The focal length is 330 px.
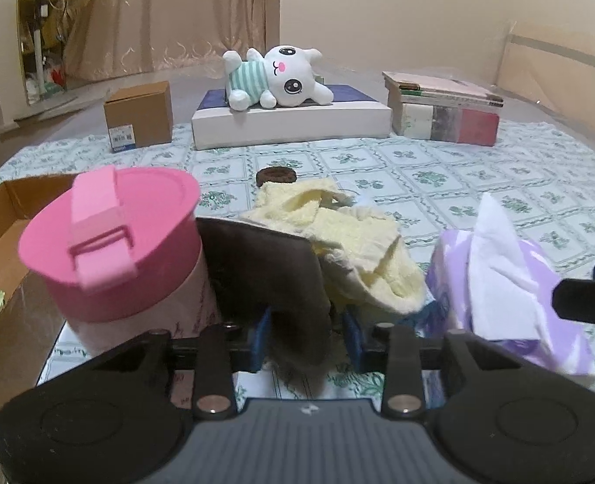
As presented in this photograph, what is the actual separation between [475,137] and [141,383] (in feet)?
2.281

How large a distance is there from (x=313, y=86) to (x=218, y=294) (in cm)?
45.5

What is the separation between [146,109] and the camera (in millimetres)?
516

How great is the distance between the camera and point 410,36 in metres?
1.250

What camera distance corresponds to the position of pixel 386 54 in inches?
50.79

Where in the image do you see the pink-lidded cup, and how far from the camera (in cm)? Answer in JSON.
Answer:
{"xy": [113, 252], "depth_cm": 9.7}

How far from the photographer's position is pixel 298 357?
0.580 ft

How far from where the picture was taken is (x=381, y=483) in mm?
39

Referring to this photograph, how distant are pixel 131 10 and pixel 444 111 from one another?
79.89 inches

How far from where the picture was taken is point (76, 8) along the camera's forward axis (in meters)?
1.202

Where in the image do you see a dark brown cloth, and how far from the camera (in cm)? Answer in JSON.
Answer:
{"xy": [273, 278], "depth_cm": 15.9}

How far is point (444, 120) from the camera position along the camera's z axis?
22.27 inches

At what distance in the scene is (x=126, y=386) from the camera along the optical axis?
6.1 cm

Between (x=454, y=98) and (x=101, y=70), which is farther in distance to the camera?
(x=101, y=70)

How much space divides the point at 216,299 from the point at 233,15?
204.8 centimetres

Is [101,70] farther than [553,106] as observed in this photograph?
Yes

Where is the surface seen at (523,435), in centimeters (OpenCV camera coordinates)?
(4.1, 3.6, 4.1)

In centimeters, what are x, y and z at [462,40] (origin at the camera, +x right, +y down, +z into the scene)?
(83.4, -102.4, 127.4)

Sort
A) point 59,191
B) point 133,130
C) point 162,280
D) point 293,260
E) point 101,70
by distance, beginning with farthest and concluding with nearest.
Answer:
point 101,70 > point 133,130 > point 59,191 > point 293,260 > point 162,280

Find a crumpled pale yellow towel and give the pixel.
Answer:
[353,242]
